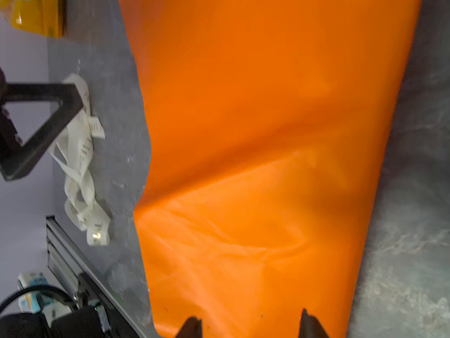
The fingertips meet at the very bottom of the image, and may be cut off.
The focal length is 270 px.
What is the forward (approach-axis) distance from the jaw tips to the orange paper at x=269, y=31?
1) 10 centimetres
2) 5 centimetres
1
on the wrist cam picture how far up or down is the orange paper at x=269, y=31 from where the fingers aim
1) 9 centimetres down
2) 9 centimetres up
2
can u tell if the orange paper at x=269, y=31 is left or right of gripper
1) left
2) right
2
